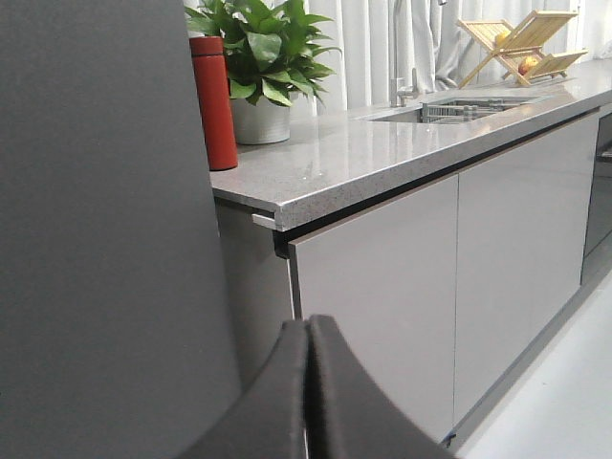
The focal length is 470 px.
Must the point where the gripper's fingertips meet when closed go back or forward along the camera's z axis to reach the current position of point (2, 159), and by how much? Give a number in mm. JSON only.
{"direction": "forward", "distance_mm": 306}

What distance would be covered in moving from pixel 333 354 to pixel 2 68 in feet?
1.452

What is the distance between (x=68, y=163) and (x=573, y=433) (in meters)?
1.482

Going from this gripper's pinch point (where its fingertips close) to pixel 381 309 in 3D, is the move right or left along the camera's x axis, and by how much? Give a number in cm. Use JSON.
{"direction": "right", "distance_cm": 13.2}

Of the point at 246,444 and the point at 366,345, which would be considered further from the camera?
the point at 366,345

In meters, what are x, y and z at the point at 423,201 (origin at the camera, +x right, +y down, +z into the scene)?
(0.219, -0.035, 0.905)

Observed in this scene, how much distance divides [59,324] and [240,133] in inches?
28.85

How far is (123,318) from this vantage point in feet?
1.806

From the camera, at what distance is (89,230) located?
19.70 inches

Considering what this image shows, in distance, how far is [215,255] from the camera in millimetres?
643

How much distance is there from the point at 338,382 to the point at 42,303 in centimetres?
48.0

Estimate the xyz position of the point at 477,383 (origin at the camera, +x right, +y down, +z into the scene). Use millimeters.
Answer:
(449, 439, 1261)

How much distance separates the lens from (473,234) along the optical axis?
1.074m

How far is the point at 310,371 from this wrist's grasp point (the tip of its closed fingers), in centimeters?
2.6

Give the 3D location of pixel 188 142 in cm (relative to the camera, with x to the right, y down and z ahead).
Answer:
(-14.8, -9.4, 57.6)

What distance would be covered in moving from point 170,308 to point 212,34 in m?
0.703

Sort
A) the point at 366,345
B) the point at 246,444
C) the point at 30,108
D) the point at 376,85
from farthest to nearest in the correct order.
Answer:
the point at 376,85 → the point at 366,345 → the point at 30,108 → the point at 246,444

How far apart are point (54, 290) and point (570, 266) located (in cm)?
171.8

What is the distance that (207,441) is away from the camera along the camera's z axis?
0.217 feet

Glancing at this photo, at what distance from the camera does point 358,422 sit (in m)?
0.071

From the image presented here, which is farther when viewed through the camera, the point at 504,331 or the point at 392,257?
the point at 504,331

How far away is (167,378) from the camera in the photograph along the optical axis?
0.611m

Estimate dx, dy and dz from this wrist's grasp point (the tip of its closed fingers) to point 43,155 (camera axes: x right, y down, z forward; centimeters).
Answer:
(-25.5, -9.3, 33.3)

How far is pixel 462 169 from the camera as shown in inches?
39.16

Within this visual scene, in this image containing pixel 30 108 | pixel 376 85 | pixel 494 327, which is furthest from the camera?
pixel 376 85

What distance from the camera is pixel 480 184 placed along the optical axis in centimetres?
105.1

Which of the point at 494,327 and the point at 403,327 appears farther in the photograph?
the point at 494,327
